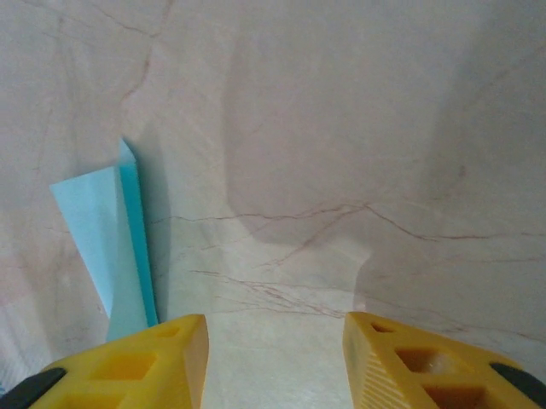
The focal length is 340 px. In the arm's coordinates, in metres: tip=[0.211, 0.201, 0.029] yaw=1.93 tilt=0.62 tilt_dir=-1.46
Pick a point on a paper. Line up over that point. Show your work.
Paper: pixel (99, 204)
Spot straight below the gripper: (309, 297)
Offset right in the picture ≈ -0.117 m
Offset up in the picture ≈ 0.014 m
Picture right, in the arm's axes = (cos(yaw), sin(yaw)) = (cos(1.93), sin(1.93)) = (-0.352, 0.936)
Picture up, in the arm's axes = (-sin(yaw), cos(yaw)) = (-0.936, -0.352)
Move = offset right * picture right + offset up * picture up = -0.117 * (-0.352, 0.936) + 0.014 * (-0.936, -0.352) = (0.028, -0.114) m
Target = tip + move = (0.211, 0.201) + (0.028, -0.114) = (0.239, 0.087) m
Distance to move = sqrt(0.028^2 + (-0.114)^2) = 0.117 m
Lined up before the move (within 0.02 m)? 0.117 >= 0.02, so no
